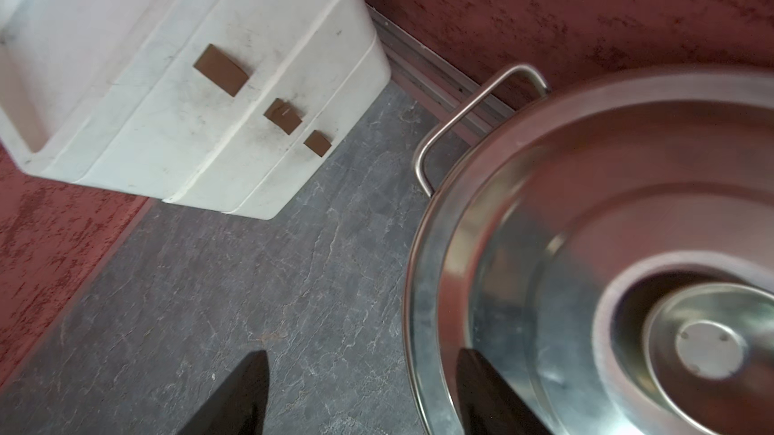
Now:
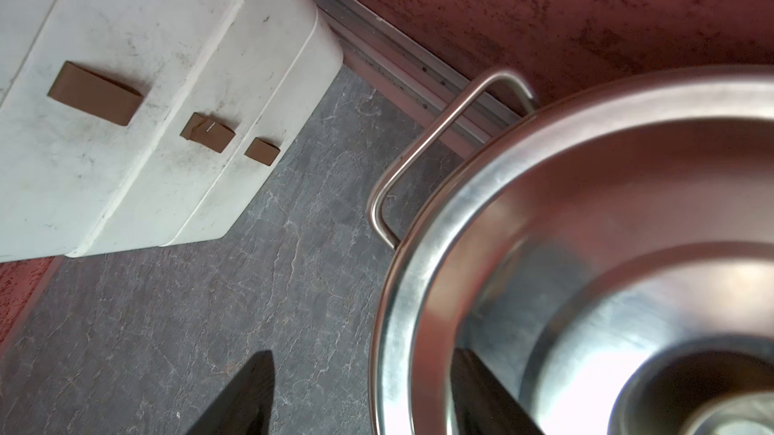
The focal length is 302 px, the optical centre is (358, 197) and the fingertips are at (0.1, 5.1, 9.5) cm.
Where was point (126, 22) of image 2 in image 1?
[249, 21]
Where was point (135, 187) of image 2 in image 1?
[224, 152]
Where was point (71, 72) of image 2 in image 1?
[211, 52]
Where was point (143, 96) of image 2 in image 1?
[247, 78]
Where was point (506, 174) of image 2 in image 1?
[526, 137]
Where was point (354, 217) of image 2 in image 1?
[390, 208]
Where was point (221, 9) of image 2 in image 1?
[310, 21]
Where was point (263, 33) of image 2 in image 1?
[335, 43]
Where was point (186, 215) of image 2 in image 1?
[251, 187]
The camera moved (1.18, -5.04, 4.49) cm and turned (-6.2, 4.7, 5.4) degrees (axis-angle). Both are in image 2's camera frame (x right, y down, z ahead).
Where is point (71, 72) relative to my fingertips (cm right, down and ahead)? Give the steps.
Same point in image 1: (211, 52)
Lens distortion: small
Corrected for the turn = (211, 52) rotated by (6.2, -4.7, -5.4) degrees = (152, 19)
Parallax in x = 152 - 71 = 81 px
Pixels from centre = 152 - 358 = -206 px
Depth = (focal length × move right - pixels from centre × move ahead) / parallax = (302 × 1.18 - (-206) × 4.49) / 81 = (356.36 - (-924.94)) / 81 = 1281.3 / 81 = 15.8 cm
Right of the camera ≈ -15.1 cm
Down from the camera ≈ -6.1 cm
Offset = (right, down, depth) - fingertips = (-15.1, -6.1, 15.8) - (0.1, 5.1, 9.5) = (-15.2, -11.2, 6.3) cm
Between the fingers? no
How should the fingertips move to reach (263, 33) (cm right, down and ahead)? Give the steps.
Same point in image 1: (335, 43)
Lens distortion: small, but non-square pixels can throw off triangulation
Depth by eye ≈ 22.6 cm
Right of the camera ≈ -7.1 cm
Down from the camera ≈ -11.4 cm
Offset = (right, down, depth) - fingertips = (-7.1, -11.4, 22.6) - (0.1, 5.1, 9.5) = (-7.2, -16.5, 13.1) cm
Between the fingers? no
